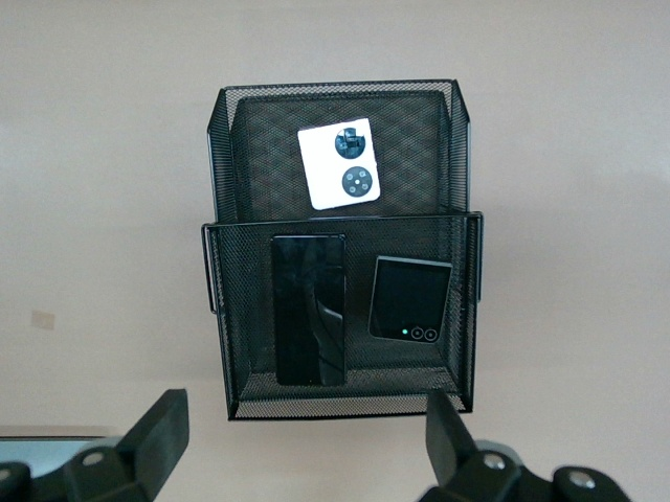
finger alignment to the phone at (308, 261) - 1.5cm left, 2.5cm up
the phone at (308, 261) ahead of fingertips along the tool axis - 22.8cm
